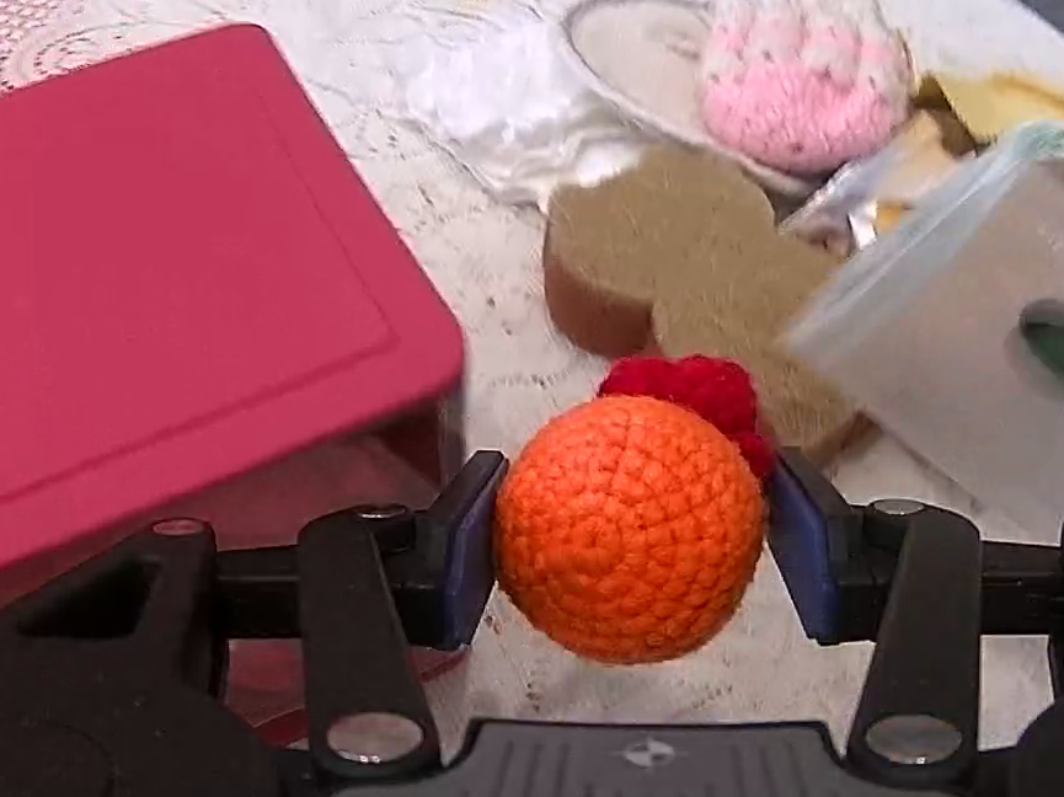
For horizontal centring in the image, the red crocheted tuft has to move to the left.
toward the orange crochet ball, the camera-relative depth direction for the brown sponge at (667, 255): closer
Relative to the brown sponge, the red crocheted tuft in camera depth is closer.
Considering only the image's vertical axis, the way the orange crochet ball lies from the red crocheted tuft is down.
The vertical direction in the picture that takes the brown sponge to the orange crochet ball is down.
